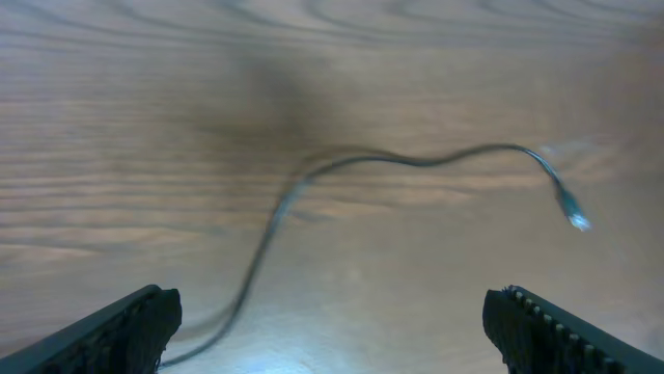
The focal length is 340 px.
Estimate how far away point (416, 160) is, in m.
0.36
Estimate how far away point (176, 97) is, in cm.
32.3
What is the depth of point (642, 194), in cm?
42.7
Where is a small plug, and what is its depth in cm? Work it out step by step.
Pixel: (571, 207)
Opposite edges: (558, 189), (585, 229)
Size in the image = sqrt((585 - 558)**2 + (229 - 189)**2) = 48 px
Actual size ~ 5.6 cm
Depth = focal length * actual size / size in the image = 340 * 5.6 / 48 = 39.7 cm
